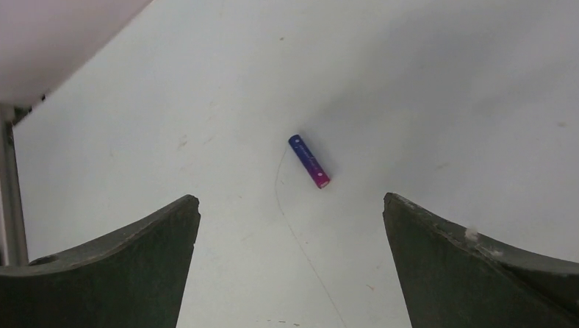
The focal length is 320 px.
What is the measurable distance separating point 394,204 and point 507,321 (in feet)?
0.233

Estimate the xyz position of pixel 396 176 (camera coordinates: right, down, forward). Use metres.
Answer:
(0.071, 0.009, 0.210)

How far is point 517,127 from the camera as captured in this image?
7.33 inches

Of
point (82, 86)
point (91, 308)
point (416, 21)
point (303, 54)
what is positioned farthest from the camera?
point (82, 86)

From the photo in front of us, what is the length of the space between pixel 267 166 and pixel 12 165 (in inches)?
14.82

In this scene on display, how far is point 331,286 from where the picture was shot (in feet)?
0.706

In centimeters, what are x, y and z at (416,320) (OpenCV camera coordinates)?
(4.5, 5.5, 11.1)

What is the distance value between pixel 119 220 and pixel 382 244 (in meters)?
0.247

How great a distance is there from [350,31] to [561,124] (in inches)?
5.87

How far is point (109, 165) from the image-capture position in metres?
0.326

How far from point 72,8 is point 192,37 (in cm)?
20.0

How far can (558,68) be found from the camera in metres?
0.183

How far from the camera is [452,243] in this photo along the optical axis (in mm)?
86

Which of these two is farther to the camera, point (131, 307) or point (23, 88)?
point (23, 88)

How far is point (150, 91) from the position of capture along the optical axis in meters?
0.320

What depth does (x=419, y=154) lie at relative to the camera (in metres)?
0.207

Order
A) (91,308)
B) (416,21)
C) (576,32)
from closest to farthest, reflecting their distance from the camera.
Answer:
(91,308) < (576,32) < (416,21)

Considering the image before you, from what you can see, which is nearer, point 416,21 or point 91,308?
point 91,308

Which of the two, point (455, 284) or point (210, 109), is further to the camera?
point (210, 109)

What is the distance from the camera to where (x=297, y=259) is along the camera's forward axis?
0.228 metres

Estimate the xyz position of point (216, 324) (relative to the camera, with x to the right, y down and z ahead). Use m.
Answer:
(-0.057, 0.125, 0.245)

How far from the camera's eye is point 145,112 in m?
0.319
